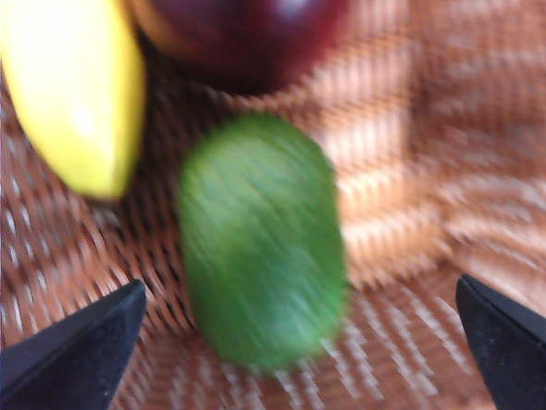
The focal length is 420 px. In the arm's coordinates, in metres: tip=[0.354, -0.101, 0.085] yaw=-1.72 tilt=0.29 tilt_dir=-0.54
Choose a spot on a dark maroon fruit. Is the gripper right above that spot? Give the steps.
Dark maroon fruit: at (241, 13)
Where the gripper would land: (306, 289)
Gap right in the picture ~ -0.016 m
Gap up in the picture ~ 0.074 m
Picture right, in the arm's axes = (cos(yaw), sin(yaw)) = (cos(-1.72), sin(-1.72)) = (-0.149, -0.989)
Picture up, in the arm's axes = (-sin(yaw), cos(yaw)) = (0.989, -0.149)
Move = gap right * picture right + gap up * picture up = -0.016 * (-0.149, -0.989) + 0.074 * (0.989, -0.149) = (0.076, 0.005) m
Target = tip + move = (0.354, -0.101) + (0.076, 0.005) = (0.430, -0.096) m
Distance to move = sqrt(0.076**2 + 0.005**2) = 0.076 m
Lined up (within 0.02 m)? 0.076 >= 0.02, so no
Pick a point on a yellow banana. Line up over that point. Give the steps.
Yellow banana: at (75, 87)
Where the gripper would land: (306, 289)
Gap right in the picture ~ -0.064 m
Gap up in the picture ~ 0.059 m
Picture right, in the arm's axes = (cos(yaw), sin(yaw)) = (cos(-1.72), sin(-1.72)) = (-0.149, -0.989)
Picture up, in the arm's axes = (-sin(yaw), cos(yaw)) = (0.989, -0.149)
Move = gap right * picture right + gap up * picture up = -0.064 * (-0.149, -0.989) + 0.059 * (0.989, -0.149) = (0.068, 0.055) m
Target = tip + move = (0.354, -0.101) + (0.068, 0.055) = (0.422, -0.046) m
Distance to move = sqrt(0.068**2 + 0.055**2) = 0.087 m
Lined up before the move (within 0.02 m)? 0.087 >= 0.02, so no
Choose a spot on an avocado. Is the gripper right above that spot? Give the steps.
Avocado: at (261, 244)
Where the gripper would land: (306, 289)
Gap right in the picture ~ -0.013 m
Gap up in the picture ~ 0.014 m
Picture right, in the arm's axes = (cos(yaw), sin(yaw)) = (cos(-1.72), sin(-1.72)) = (-0.149, -0.989)
Picture up, in the arm's axes = (-sin(yaw), cos(yaw)) = (0.989, -0.149)
Move = gap right * picture right + gap up * picture up = -0.013 * (-0.149, -0.989) + 0.014 * (0.989, -0.149) = (0.016, 0.011) m
Target = tip + move = (0.354, -0.101) + (0.016, 0.011) = (0.370, -0.090) m
Distance to move = sqrt(0.016**2 + 0.011**2) = 0.019 m
Lined up (within 0.02 m)? 0.019 < 0.02, so yes
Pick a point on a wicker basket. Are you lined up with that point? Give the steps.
Wicker basket: at (416, 151)
Where the gripper would land: (306, 289)
Gap right in the picture ~ 0.056 m
Gap up in the picture ~ 0.040 m
Picture right, in the arm's axes = (cos(yaw), sin(yaw)) = (cos(-1.72), sin(-1.72)) = (-0.149, -0.989)
Picture up, in the arm's axes = (-sin(yaw), cos(yaw)) = (0.989, -0.149)
Move = gap right * picture right + gap up * picture up = 0.056 * (-0.149, -0.989) + 0.040 * (0.989, -0.149) = (0.031, -0.061) m
Target = tip + move = (0.354, -0.101) + (0.031, -0.061) = (0.385, -0.162) m
Distance to move = sqrt(0.031**2 + (-0.061)**2) = 0.068 m
Lined up (within 0.02 m)? 0.068 >= 0.02, so no
